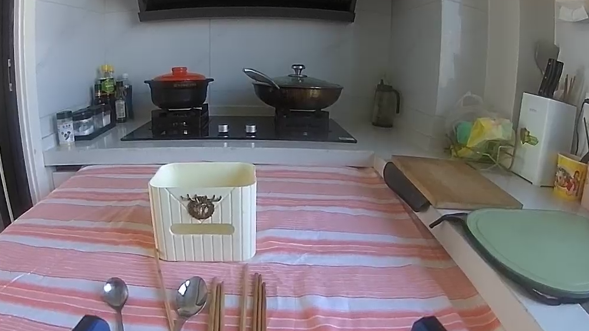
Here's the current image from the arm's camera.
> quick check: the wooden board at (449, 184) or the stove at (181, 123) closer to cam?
The wooden board
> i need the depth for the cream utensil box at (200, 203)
52.0 centimeters
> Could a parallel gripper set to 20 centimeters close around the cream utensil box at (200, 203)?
Yes
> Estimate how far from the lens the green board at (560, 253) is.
42.9 centimeters
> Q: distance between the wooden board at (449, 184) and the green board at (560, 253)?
30.5 centimeters
